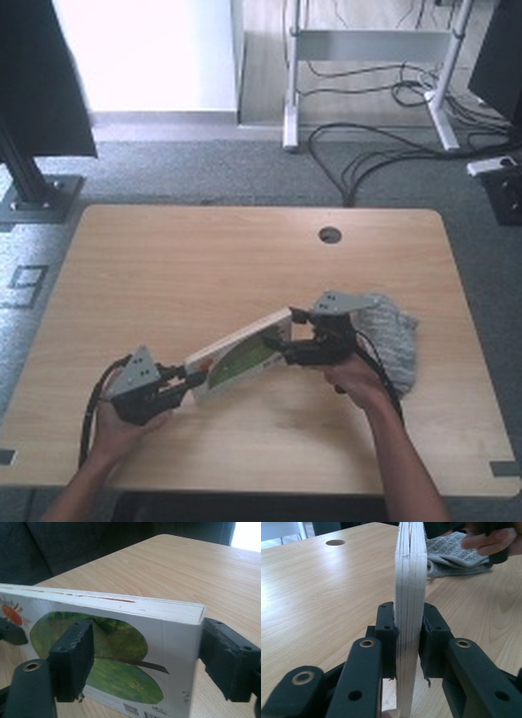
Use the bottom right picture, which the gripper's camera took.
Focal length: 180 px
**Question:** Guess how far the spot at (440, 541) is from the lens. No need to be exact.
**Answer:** 0.35 m

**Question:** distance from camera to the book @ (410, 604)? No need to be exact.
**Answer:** 0.07 m

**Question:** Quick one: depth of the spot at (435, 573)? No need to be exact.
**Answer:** 0.32 m

